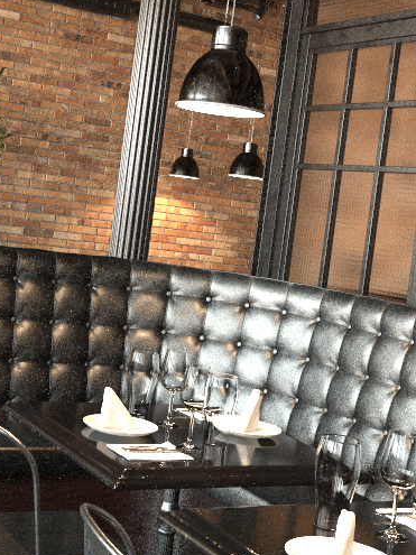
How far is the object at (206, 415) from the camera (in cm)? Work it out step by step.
Opposite edges: (176, 411), (237, 415)
Actual size ~ 21.1 cm
Size in the image = sqrt((237 - 176)**2 + (415 - 411)**2) = 61 px
Focal length ~ 990 px
Distance from the camera = focal length * actual size / size in the image = 990 * 21.1 / 61 = 342.4 cm
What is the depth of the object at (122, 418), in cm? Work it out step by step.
Opposite edges: (104, 388), (156, 430)
Actual size ~ 20.8 cm
Size in the image = sqrt((156 - 104)**2 + (430 - 388)**2) = 67 px
Distance from the camera = focal length * actual size / size in the image = 990 * 20.8 / 67 = 307.3 cm
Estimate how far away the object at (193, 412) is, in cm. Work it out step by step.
Opposite edges: (196, 365), (186, 451)
Actual size ~ 25.3 cm
Size in the image = sqrt((196 - 186)**2 + (451 - 365)**2) = 87 px
Distance from the camera = focal length * actual size / size in the image = 990 * 25.3 / 87 = 287.9 cm
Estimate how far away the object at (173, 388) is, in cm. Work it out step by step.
Opposite edges: (176, 352), (166, 430)
Actual size ~ 25.6 cm
Size in the image = sqrt((176 - 166)**2 + (430 - 352)**2) = 79 px
Distance from the camera = focal length * actual size / size in the image = 990 * 25.6 / 79 = 320.8 cm
